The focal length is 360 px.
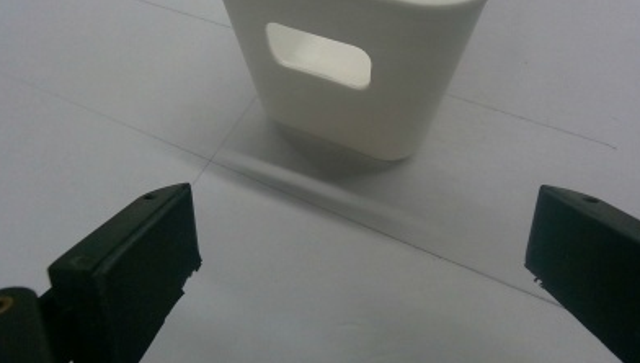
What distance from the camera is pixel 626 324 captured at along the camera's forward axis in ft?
0.22

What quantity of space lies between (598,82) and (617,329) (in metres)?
0.19

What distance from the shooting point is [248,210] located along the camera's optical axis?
0.17 meters

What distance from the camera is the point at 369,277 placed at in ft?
0.51

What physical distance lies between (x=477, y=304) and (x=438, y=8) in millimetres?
117

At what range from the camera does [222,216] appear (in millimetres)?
172

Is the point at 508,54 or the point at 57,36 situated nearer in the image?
the point at 508,54

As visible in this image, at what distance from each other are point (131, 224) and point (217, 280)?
9.5cm

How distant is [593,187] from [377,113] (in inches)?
4.65

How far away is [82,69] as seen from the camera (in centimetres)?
22.4

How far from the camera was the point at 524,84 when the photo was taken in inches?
7.91

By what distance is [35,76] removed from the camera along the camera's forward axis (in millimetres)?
223

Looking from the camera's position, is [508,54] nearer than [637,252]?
No

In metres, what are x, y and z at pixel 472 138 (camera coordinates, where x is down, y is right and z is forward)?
(-0.023, 0.081, 0.186)

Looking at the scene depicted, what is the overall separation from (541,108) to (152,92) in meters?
0.22

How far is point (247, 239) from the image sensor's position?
0.17m

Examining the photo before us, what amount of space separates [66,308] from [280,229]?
0.11m

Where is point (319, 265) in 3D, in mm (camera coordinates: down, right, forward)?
(38, 0, 159)

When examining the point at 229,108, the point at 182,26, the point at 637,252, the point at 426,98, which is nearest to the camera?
the point at 637,252

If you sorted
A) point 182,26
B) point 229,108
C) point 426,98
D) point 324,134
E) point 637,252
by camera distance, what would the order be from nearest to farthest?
1. point 637,252
2. point 426,98
3. point 324,134
4. point 229,108
5. point 182,26

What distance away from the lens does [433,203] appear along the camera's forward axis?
170 mm

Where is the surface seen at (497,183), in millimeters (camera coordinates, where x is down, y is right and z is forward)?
(1, 87, 173)

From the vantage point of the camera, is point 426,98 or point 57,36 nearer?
point 426,98
